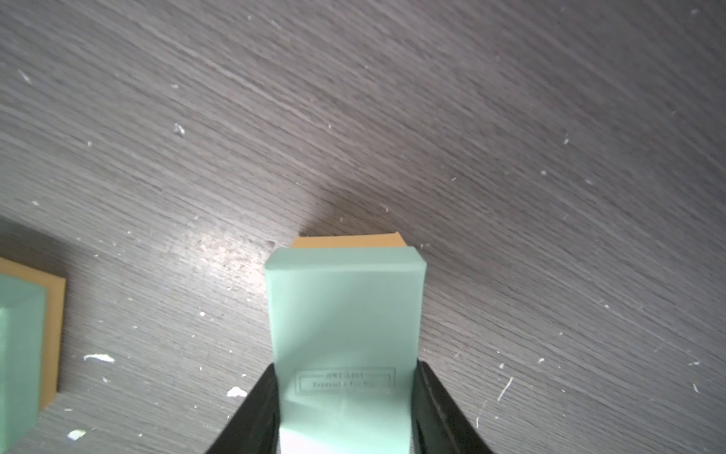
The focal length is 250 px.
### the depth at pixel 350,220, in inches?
Roughly 4.7 in.

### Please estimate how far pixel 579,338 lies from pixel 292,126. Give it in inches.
About 7.0 in, straight-line.

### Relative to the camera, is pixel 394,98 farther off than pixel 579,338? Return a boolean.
false

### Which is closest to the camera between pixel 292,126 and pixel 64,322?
The closer one is pixel 292,126.

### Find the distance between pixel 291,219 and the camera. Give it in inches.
Close to 4.7 in.

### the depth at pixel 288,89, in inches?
Around 4.1 in.

